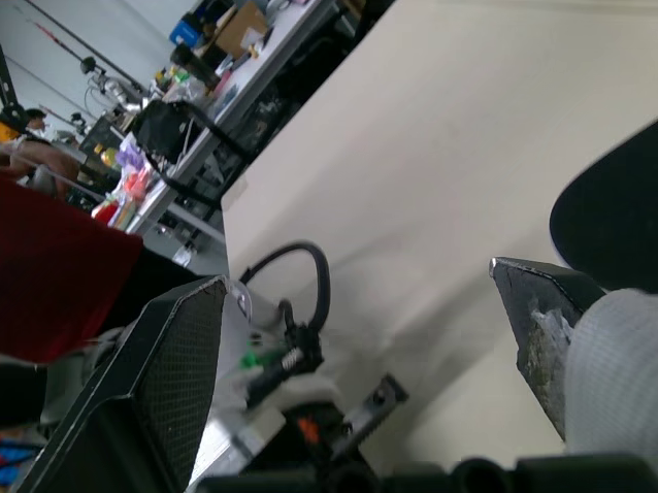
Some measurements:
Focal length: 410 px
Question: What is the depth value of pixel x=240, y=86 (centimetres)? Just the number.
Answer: 118.8

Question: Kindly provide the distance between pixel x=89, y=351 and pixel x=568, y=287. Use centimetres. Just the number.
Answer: 35.6

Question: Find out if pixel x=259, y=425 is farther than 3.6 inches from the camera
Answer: Yes

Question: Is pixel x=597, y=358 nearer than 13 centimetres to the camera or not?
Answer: Yes

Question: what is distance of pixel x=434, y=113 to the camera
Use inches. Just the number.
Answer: 13.7

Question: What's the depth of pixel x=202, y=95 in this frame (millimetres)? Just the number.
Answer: 1327

